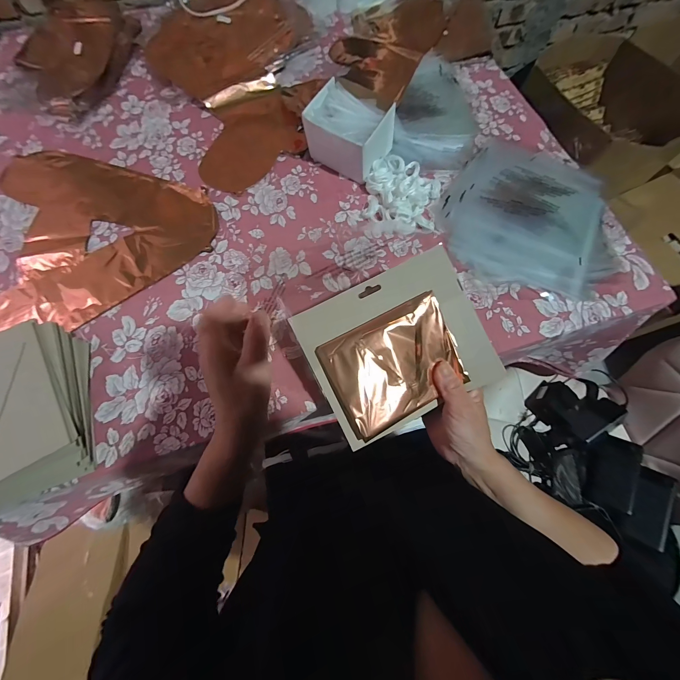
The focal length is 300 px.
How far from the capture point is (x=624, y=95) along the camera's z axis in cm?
109.4

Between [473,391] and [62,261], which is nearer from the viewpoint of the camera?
[473,391]

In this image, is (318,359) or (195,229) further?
(195,229)

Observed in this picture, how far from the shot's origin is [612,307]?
1.381ft

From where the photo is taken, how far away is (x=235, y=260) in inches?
17.92

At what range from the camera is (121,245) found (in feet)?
1.527

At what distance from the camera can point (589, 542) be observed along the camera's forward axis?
1.030 feet

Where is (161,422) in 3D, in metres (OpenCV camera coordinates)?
(-0.223, 0.103, 0.373)

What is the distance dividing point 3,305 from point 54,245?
0.362ft

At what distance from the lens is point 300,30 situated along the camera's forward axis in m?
0.617

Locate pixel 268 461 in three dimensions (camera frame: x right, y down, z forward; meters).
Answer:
(-0.140, 0.239, 0.584)

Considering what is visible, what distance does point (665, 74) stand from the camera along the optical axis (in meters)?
0.957

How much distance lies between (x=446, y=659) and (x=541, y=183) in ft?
2.024

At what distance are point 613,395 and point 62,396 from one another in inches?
40.22

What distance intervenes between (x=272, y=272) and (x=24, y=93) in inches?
25.70

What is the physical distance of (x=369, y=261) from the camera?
0.454 metres

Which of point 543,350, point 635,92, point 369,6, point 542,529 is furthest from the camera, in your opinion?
point 635,92

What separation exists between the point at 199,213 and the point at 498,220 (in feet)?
1.555

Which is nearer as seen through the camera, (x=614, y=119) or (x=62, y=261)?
(x=62, y=261)

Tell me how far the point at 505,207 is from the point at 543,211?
0.199ft

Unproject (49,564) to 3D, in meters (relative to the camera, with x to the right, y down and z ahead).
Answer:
(-0.685, 0.529, 0.702)

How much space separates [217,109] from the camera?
1.833 ft

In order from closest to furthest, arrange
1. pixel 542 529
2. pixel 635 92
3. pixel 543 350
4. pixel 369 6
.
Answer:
pixel 542 529 < pixel 543 350 < pixel 369 6 < pixel 635 92
